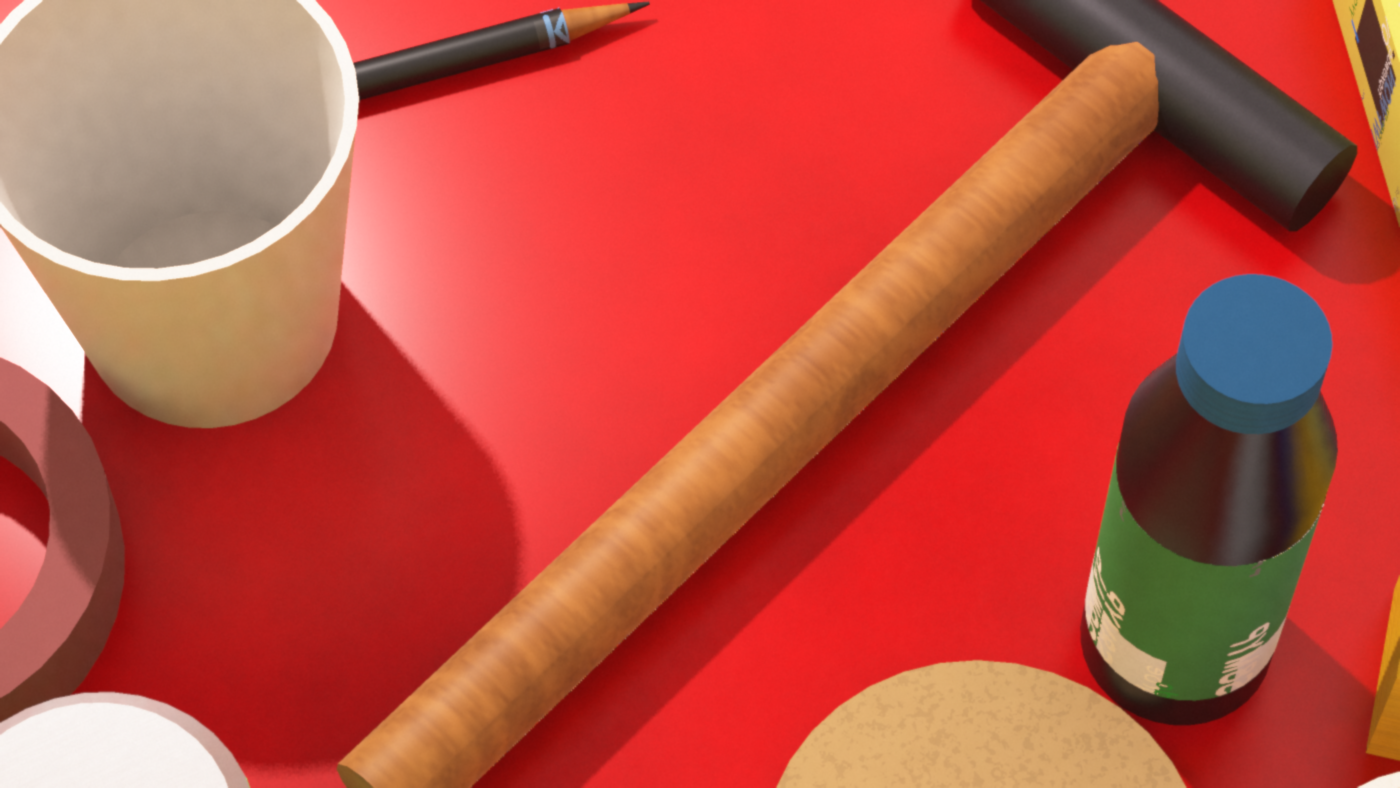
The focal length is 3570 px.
Prompt: What's the camera's distance to the bottle at (1212, 505)? In inches, please. Leave out the unit.
Response: 29.1

Prompt: What's the distance to the cup at (182, 184) from the camera position? In inches, please. Leave out the unit.
Response: 34.9

Prompt: Please give distance of the spot at pixel (1140, 431) from the spot at pixel (238, 233). In inches, please. Leave out the unit.
Response: 10.2

Prompt: Depth of the spot at pixel (238, 233) from the viewer? In inches, please. Leave out the unit.
Response: 35.2

Prompt: the depth at the spot at pixel (62, 4)? In inches, please. Leave out the unit.
Response: 32.4

Prompt: Estimate the camera's range to the spot at pixel (216, 370). In inches, please. Leave out the unit.
Response: 33.0

Prompt: camera to the spot at pixel (537, 422) distance pls
In inches, please. Leave out the unit.
Response: 34.3

